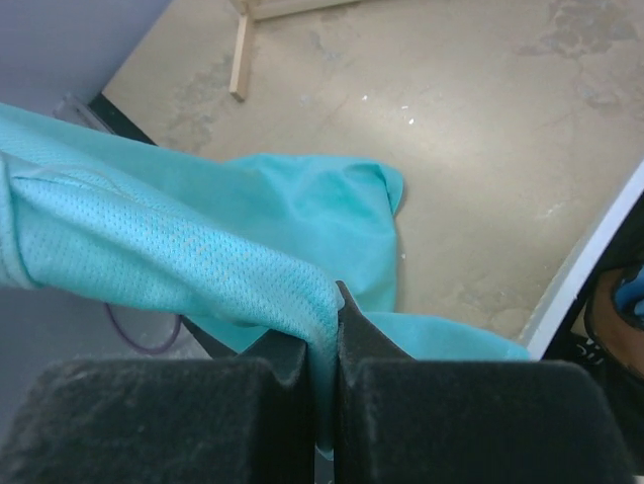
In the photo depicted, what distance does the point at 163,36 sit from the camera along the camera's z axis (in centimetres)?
65.5

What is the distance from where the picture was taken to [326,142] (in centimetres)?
50.8

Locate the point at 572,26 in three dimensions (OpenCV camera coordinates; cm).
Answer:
(28.2, -24.1, 43.9)

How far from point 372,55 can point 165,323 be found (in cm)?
44.3

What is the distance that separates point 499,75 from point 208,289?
46.8 cm

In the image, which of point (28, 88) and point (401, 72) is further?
point (28, 88)

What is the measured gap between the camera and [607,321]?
0.293m

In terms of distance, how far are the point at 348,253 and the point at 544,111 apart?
0.265 meters

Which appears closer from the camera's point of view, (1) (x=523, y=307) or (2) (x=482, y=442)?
(2) (x=482, y=442)

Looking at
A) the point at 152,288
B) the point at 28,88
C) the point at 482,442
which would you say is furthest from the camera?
the point at 28,88

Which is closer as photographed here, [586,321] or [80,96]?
[586,321]

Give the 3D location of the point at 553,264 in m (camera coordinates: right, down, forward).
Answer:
(0.233, 0.023, 0.392)

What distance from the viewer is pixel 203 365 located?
0.112ft

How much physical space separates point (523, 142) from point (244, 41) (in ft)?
1.305

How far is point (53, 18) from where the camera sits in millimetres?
604

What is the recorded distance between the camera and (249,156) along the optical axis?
0.527 metres

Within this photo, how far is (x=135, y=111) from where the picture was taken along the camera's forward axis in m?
0.637

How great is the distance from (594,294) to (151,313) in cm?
50.3

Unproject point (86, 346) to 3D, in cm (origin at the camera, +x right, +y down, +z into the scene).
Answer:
(-33.2, 14.7, 55.7)

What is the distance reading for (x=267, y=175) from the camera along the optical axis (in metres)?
0.484

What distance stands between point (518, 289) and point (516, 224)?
0.224ft

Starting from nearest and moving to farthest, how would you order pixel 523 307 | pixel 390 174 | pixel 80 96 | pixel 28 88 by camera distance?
pixel 523 307 < pixel 390 174 < pixel 28 88 < pixel 80 96

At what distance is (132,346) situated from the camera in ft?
1.735
